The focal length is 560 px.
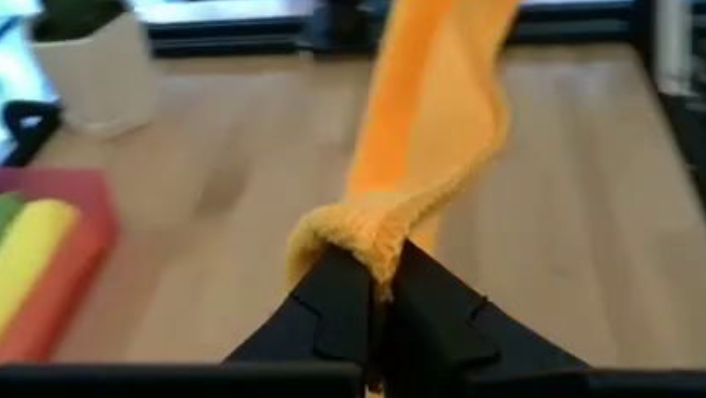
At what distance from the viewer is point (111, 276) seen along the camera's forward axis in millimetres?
517

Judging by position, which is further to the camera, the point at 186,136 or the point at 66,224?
the point at 186,136

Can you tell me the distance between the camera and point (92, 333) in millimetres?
476

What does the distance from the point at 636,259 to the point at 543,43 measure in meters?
0.338

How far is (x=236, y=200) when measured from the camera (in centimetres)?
57.0

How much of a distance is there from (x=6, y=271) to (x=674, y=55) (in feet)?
2.276

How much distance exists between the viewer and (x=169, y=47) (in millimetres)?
788

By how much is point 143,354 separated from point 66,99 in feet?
1.133

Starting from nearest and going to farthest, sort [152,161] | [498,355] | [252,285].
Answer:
[498,355] → [252,285] → [152,161]

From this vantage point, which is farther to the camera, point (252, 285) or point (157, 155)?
point (157, 155)

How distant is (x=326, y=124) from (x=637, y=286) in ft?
1.155

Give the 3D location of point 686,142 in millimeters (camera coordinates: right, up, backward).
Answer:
(322, 56, -555)

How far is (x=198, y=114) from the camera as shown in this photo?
0.686m

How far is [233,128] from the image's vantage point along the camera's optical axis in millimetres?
660

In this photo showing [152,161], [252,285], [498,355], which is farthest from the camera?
[152,161]

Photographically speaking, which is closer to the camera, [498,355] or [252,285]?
[498,355]

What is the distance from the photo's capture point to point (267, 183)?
58.4cm

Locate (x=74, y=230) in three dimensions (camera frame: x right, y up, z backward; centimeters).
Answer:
(-25.6, -2.9, -49.9)

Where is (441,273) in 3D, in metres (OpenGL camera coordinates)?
(0.013, -0.011, -0.084)

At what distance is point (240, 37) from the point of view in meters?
0.785

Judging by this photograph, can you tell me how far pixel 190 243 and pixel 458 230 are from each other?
0.255m

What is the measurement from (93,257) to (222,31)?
414 millimetres

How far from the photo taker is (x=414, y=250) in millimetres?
94
